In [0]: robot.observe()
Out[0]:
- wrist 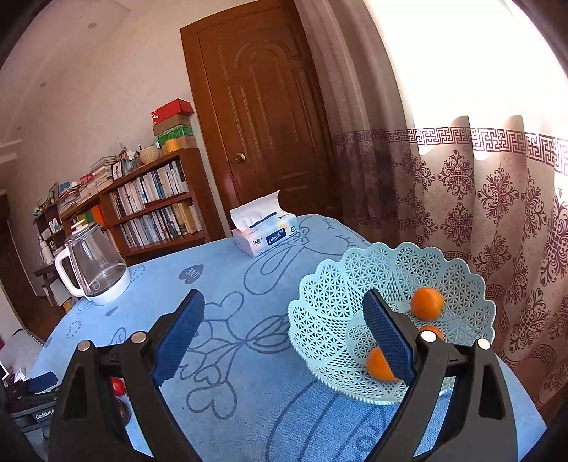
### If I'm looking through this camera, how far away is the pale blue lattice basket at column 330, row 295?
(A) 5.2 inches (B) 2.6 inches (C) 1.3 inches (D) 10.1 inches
D

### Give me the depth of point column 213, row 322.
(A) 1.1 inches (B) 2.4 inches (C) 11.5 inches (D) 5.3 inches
C

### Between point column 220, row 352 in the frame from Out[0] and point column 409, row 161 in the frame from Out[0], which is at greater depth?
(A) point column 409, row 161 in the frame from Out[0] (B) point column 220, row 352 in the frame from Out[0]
A

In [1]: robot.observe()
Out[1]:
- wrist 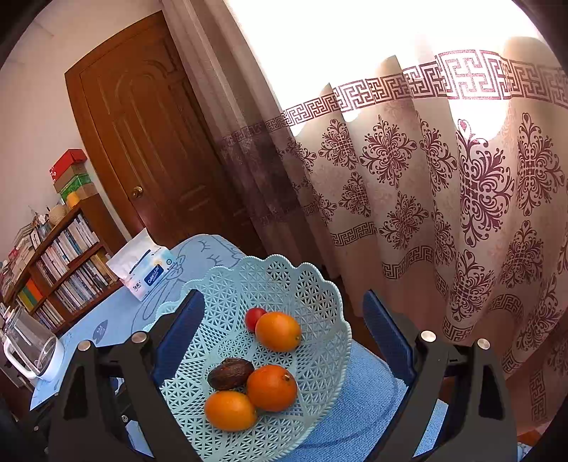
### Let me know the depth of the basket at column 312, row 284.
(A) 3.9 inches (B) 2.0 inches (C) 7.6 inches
C

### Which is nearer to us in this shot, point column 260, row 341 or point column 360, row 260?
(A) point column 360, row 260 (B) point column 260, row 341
B

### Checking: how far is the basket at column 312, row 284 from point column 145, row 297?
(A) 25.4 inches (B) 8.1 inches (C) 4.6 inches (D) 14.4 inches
D

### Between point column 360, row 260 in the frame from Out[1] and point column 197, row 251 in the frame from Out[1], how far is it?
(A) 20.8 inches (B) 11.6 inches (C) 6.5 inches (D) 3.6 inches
A

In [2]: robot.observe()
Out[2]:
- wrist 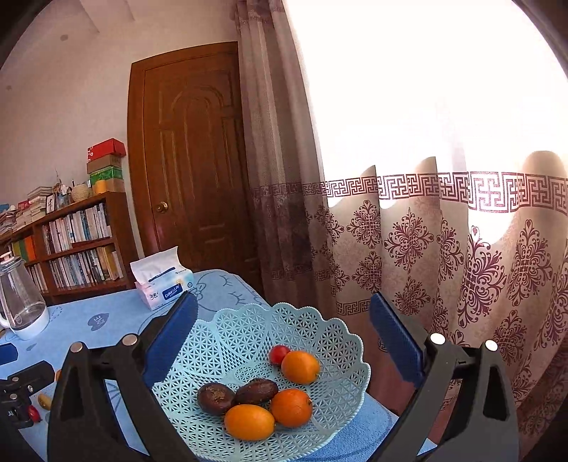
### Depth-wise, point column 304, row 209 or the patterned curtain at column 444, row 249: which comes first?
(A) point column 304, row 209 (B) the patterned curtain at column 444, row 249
B

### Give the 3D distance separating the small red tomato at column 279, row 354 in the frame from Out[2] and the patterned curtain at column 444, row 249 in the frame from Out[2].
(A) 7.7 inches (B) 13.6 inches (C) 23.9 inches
B

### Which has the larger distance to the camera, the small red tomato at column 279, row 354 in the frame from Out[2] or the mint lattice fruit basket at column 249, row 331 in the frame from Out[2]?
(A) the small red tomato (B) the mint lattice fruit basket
B

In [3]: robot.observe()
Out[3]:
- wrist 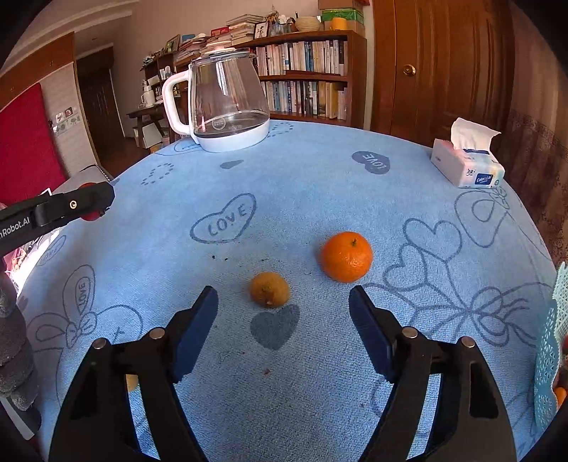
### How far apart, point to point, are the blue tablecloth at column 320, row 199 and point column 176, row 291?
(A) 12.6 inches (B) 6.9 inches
B

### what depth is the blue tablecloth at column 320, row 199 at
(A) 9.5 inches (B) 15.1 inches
A

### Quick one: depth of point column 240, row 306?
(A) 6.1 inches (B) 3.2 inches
A

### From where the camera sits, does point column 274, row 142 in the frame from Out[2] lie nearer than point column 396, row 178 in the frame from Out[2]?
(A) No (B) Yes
A

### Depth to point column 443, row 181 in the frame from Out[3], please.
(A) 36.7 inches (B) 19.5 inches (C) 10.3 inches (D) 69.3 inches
C

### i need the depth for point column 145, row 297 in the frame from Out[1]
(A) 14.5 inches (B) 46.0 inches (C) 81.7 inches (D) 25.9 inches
A

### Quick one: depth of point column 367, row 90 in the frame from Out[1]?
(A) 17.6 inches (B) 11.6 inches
B

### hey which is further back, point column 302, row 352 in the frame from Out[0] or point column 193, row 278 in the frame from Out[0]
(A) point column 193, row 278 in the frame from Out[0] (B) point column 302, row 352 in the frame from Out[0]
A

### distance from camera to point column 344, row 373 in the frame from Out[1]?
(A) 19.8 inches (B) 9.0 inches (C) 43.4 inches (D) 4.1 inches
D

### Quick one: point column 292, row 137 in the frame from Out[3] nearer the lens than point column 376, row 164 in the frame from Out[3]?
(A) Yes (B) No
B

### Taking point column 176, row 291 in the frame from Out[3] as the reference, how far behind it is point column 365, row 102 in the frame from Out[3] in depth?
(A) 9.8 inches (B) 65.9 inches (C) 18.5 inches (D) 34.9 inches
D

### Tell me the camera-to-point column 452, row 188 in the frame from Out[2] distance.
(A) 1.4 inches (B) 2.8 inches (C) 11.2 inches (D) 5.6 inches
C

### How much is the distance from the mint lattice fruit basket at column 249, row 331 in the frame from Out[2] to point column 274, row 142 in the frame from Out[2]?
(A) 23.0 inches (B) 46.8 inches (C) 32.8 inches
C

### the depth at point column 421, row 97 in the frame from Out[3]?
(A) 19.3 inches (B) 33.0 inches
B

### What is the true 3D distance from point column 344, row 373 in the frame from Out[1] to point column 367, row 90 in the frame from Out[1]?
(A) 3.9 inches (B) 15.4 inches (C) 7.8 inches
B

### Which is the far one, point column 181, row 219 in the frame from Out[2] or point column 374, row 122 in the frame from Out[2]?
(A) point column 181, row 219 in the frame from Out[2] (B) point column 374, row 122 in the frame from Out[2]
A

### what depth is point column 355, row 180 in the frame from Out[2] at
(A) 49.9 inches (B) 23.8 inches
B

